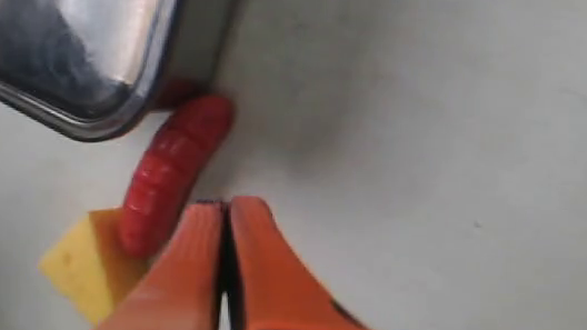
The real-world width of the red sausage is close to 2.9 centimetres.
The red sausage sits 26.6 centimetres from the camera.
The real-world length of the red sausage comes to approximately 9.1 centimetres.
